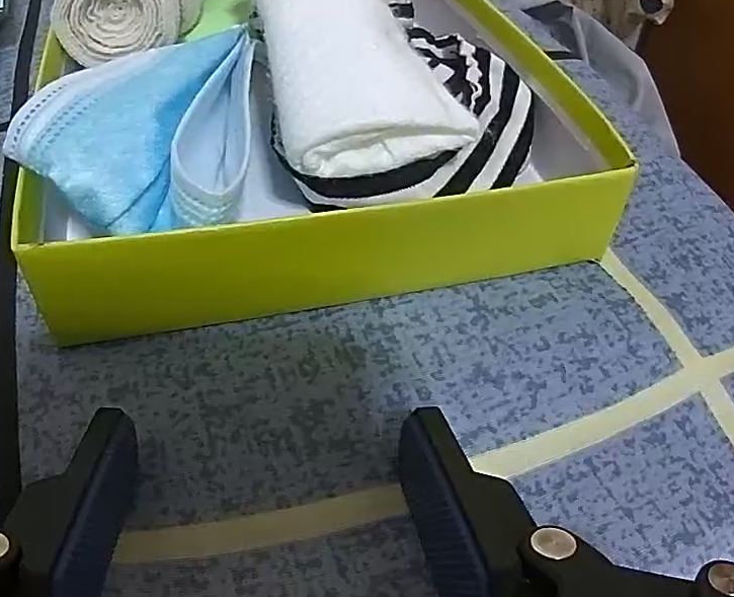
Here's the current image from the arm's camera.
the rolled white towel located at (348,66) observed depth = 5.7 inches
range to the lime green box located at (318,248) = 5.2 inches
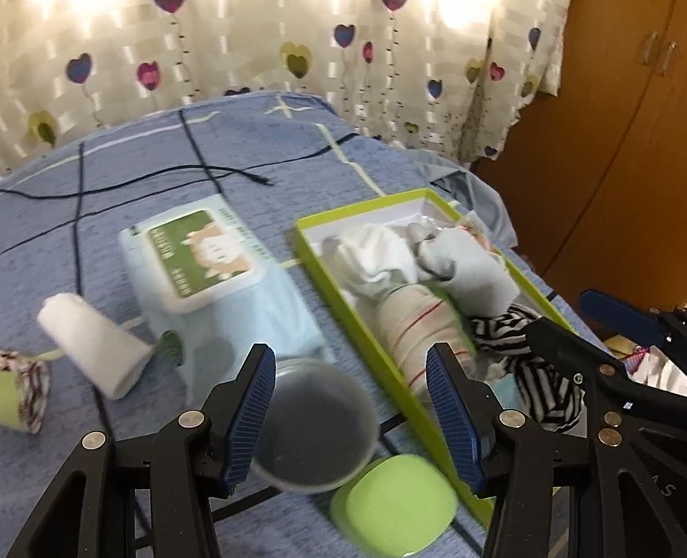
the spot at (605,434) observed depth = 2.5 inches
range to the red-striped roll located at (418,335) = 8.0 inches
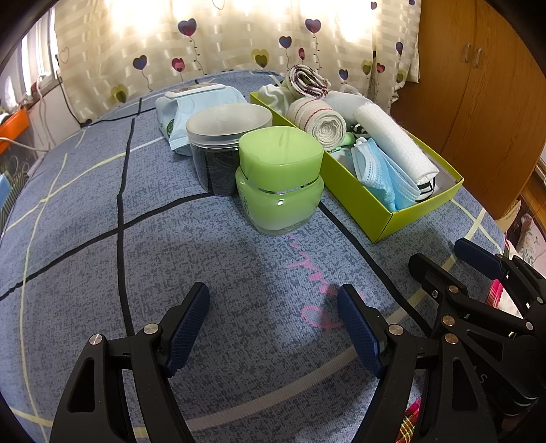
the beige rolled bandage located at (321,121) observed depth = 6.7 inches
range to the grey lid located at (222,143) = 5.1 inches
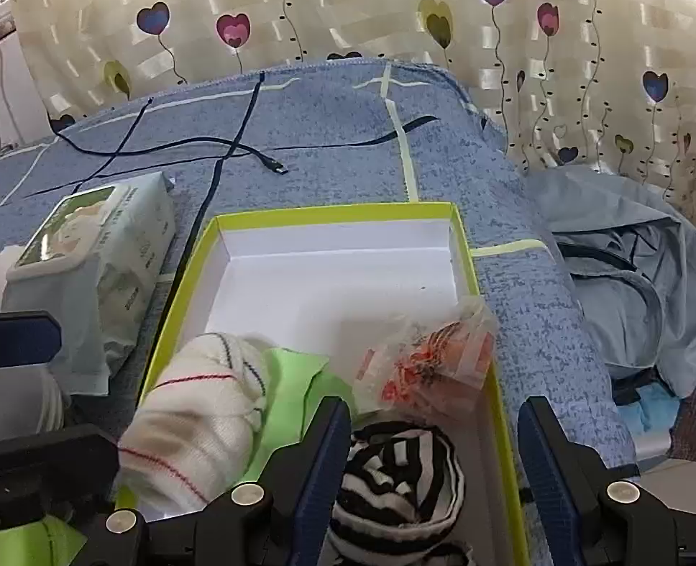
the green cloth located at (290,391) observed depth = 7.2 inches
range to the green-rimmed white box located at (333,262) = 10.8 inches
